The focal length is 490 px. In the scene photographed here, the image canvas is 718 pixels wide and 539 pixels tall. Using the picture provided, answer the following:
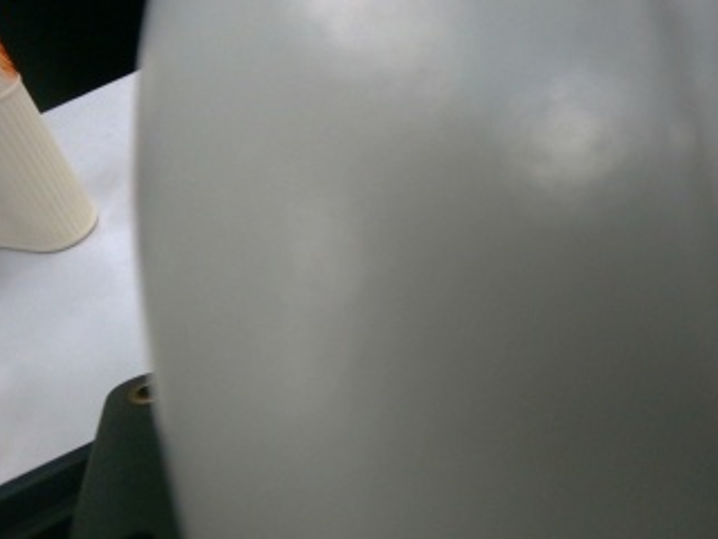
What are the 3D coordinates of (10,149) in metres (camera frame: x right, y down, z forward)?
(-0.213, -0.074, 0.308)

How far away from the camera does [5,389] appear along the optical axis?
290 mm

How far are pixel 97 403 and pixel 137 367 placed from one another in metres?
0.028

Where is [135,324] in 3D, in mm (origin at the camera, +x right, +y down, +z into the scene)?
(-142, 35, 317)

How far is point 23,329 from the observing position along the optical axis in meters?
0.319

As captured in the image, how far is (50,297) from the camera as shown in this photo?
1.101 feet

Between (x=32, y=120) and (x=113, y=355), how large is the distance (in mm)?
157

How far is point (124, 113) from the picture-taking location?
19.19 inches

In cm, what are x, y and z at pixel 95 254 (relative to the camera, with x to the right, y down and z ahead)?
(-19.0, -1.1, 36.0)

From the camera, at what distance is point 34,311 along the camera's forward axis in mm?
329

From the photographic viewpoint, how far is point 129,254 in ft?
1.175

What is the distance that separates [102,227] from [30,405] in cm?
14.6

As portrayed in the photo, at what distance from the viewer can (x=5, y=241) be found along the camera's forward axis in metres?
0.359

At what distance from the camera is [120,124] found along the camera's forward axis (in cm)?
47.3

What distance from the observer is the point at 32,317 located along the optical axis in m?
0.325
